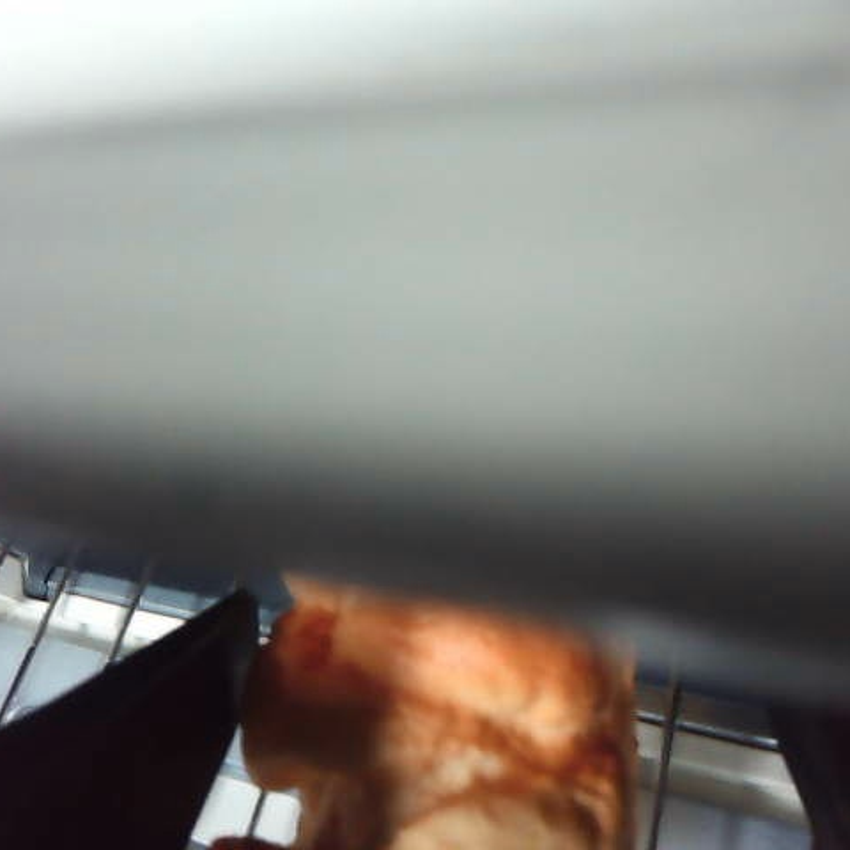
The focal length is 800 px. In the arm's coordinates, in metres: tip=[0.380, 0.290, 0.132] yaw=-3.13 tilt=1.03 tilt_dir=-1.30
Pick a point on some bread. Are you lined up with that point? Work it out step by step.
Bread: at (454, 726)
Where the gripper would land if it went straight down: (528, 632)
Gap right in the picture ≈ 0.002 m
Gap up in the picture ≈ -0.022 m
Picture right, in the arm's axes = (cos(yaw), sin(yaw)) = (cos(-3.13), sin(-3.13)) = (-1.000, -0.012)
Picture up, in the arm's axes = (-sin(yaw), cos(yaw)) = (0.012, -1.000)
Move = gap right × picture right + gap up × picture up = 0.002 × (-1.000, -0.012) + (-0.022) × (0.012, -1.000) = (-0.002, 0.022) m
Goal = tip + move = (0.380, 0.290) + (-0.002, 0.022) = (0.378, 0.312) m
Distance to move = √((-0.002)² + 0.022²) = 0.022 m
Lined up (within 0.02 m)? 0.022 ≥ 0.02, so no
